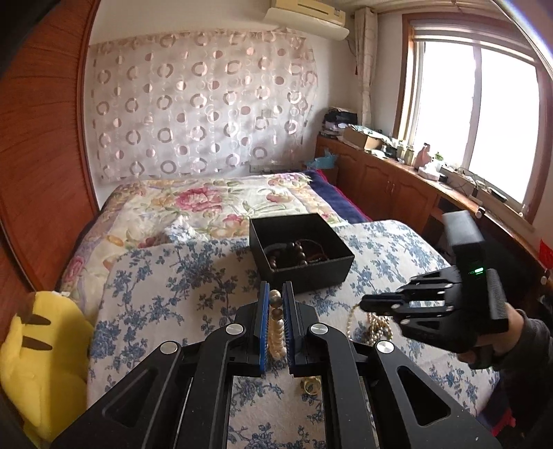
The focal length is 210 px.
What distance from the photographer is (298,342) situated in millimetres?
75

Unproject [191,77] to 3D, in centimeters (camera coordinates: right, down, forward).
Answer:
(-75.7, -142.1, 141.0)

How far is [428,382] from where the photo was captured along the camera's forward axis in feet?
0.139

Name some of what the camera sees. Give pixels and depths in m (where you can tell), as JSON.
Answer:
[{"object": "open black box", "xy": [300, 273], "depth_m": 0.271}, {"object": "gold ring", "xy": [312, 385]}, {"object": "wooden cabinet", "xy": [386, 187], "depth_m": 1.474}, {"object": "white pearl necklace", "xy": [275, 331]}, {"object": "yellow plush toy", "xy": [38, 362]}]

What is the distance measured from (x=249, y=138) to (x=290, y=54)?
101.3cm

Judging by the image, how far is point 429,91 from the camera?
48.26 inches

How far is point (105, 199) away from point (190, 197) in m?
1.380

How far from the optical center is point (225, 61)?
1.426 m

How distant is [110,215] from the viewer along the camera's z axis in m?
0.838

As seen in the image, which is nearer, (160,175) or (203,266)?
(203,266)

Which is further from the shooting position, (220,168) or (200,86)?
(220,168)

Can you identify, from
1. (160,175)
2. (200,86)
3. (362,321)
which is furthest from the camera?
(160,175)

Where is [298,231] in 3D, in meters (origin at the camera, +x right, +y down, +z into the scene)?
(0.040, -0.006, 0.383)

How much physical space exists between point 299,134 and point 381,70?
3.950 ft

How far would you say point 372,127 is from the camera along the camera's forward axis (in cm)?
187.7

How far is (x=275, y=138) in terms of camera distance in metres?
2.031

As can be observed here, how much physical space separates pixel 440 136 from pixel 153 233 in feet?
7.311

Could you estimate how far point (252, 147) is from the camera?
6.661 feet
